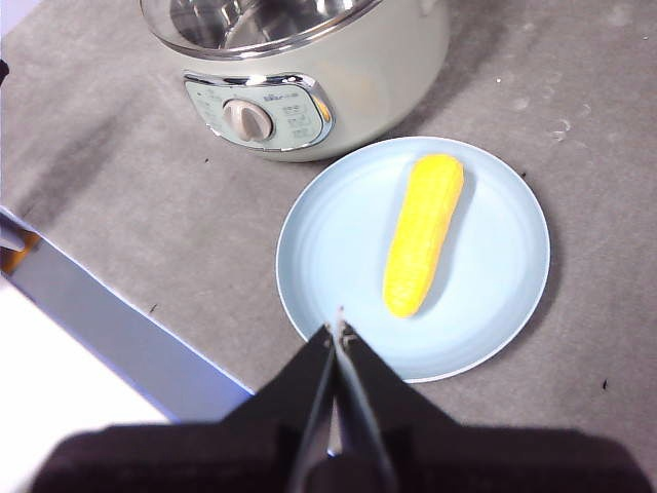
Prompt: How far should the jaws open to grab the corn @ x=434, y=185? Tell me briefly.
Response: The physical width of the corn @ x=434, y=185 comes out to 0.034 m.

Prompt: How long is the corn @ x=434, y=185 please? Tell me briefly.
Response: The overall length of the corn @ x=434, y=185 works out to 0.128 m.

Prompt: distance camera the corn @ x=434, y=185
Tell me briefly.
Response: Measured from the camera, the corn @ x=434, y=185 is 0.340 m away.

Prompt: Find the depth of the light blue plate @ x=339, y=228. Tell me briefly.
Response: The range from the camera to the light blue plate @ x=339, y=228 is 0.384 m.

